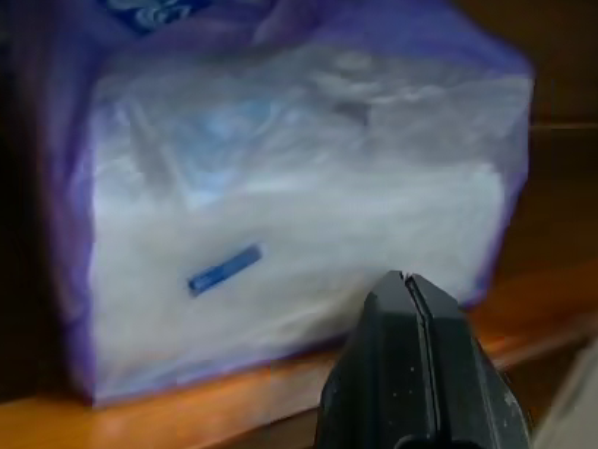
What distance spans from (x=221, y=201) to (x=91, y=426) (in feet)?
0.183

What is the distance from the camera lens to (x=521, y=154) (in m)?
0.143

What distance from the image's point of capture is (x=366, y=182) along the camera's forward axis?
121 mm

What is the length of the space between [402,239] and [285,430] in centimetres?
4.8

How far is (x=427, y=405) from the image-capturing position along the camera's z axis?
0.229 feet

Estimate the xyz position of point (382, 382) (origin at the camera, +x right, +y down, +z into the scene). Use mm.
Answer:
(11, 20, 73)

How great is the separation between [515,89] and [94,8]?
0.091 m

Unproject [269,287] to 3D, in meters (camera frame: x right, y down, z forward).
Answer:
(-0.006, 0.014, 0.126)

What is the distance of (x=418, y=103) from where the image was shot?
0.365 ft

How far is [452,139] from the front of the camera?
0.121 m

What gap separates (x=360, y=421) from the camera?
7.2cm

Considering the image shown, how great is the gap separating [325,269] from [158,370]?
4.3cm

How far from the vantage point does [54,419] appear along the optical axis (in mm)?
127

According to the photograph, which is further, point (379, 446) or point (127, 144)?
point (127, 144)

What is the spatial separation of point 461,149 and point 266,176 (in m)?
0.045

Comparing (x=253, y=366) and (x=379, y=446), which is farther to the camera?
(x=253, y=366)

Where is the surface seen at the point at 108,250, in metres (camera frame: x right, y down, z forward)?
(-0.035, 0.005, 0.112)

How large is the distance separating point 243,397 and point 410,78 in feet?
0.247

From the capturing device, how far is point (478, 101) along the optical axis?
0.123 m

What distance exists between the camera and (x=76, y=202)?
10.7 cm

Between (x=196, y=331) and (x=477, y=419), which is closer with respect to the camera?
(x=477, y=419)
